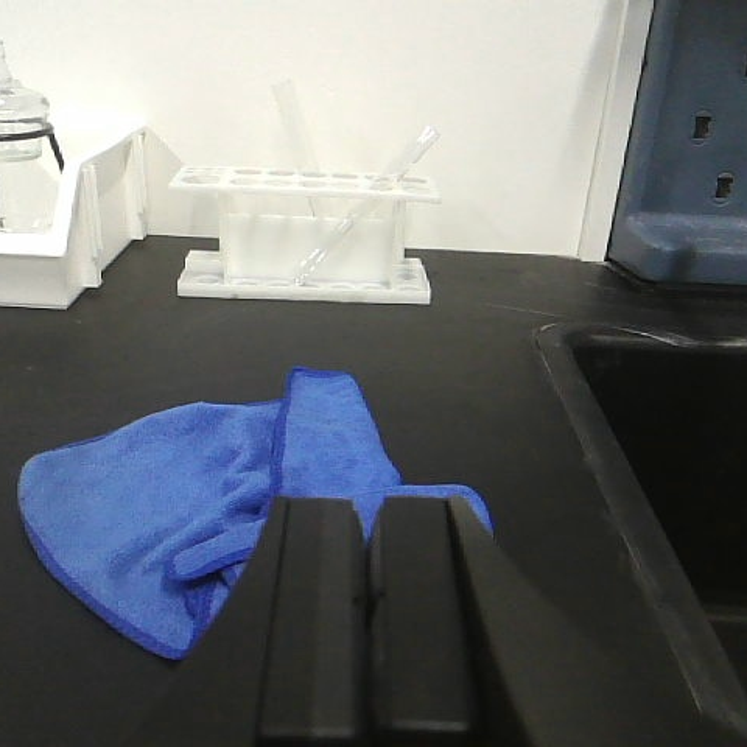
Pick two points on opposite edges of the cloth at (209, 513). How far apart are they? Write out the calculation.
Real size ≈ 17.7 cm
Endpoints: (58, 578), (380, 441)
Apparent size = √((380 - 58)² + (578 - 441)²) = 350 px
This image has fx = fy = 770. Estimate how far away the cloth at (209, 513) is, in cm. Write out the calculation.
Distance from the camera = focal length × real size / apparent size = 770 × 17.7 / 350 = 38.9 cm
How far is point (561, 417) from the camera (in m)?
0.51
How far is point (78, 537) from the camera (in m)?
0.37
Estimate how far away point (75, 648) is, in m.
0.32
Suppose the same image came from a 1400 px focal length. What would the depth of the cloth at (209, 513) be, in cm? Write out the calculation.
Distance from the camera = focal length × real size / apparent size = 1400 × 17.7 / 350 = 70.8 cm
